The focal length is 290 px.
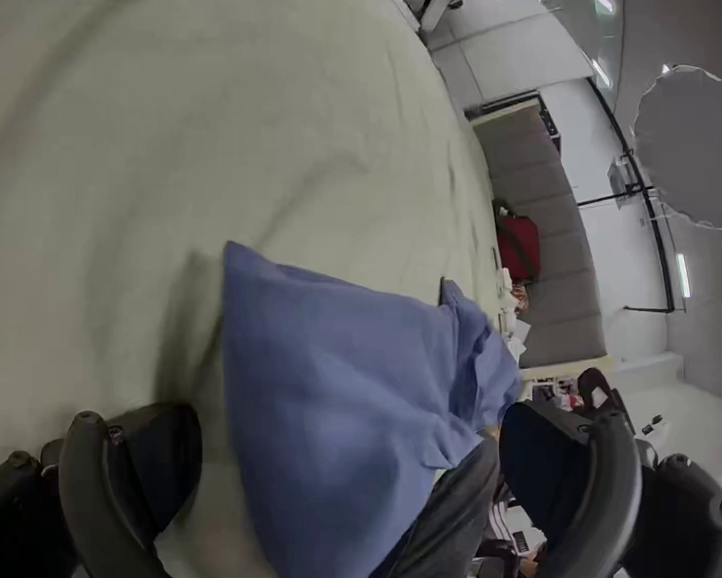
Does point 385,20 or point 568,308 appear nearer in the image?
point 385,20

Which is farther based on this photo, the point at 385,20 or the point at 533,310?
the point at 533,310

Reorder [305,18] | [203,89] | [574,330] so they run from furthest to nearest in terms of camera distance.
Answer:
[574,330], [305,18], [203,89]

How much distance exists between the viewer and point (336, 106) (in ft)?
0.602

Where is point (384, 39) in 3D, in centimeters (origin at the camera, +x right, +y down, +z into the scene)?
(4.2, -39.9, 34.9)

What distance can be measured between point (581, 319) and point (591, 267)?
0.654 feet

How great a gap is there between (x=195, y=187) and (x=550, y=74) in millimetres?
3215

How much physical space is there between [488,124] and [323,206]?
1387 mm

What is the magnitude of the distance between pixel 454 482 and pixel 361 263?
385 millimetres

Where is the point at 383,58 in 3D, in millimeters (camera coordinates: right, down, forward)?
(33, -309, 309)

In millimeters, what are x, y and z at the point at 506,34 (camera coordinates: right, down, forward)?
(1584, -2650, 2014)

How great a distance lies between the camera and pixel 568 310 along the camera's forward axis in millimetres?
891

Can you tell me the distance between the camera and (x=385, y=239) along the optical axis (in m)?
0.209

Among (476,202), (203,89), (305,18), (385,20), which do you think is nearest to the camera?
(203,89)

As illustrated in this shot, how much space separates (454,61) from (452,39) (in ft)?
1.270

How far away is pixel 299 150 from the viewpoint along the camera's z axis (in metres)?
0.142

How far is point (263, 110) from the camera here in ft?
0.402

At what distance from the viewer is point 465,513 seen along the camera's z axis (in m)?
0.340

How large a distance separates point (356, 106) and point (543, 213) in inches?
41.43

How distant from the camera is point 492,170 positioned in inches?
43.77

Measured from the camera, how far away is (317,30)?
0.181 metres

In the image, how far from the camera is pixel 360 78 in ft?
0.753

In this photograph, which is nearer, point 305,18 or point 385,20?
point 305,18
